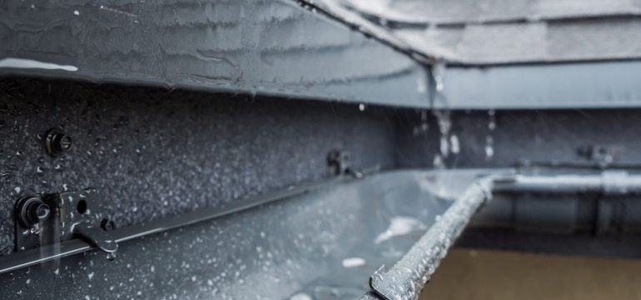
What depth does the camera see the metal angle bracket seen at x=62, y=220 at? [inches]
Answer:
Roughly 23 inches from the viewpoint.
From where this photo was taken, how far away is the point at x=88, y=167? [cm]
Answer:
It's about 61 centimetres away.
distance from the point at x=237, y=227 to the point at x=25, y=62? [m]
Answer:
About 0.29 metres apart.
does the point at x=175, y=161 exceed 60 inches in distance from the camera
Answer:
No
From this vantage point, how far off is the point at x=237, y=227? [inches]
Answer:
Approximately 29 inches.
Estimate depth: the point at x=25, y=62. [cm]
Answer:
I'd estimate 48 centimetres.
